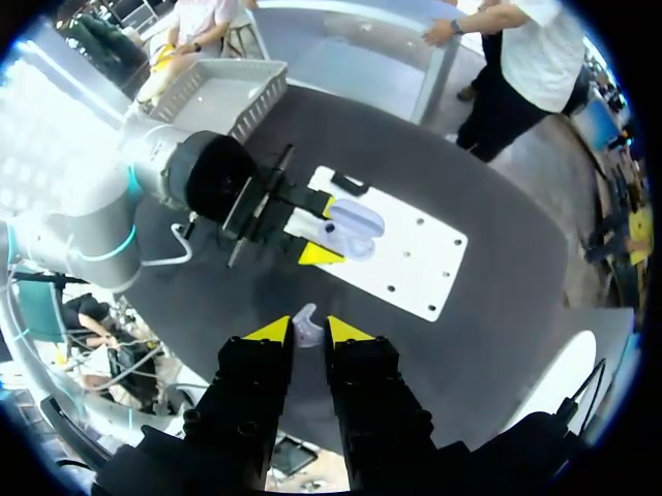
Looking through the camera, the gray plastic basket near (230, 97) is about 43.7 centimetres away.
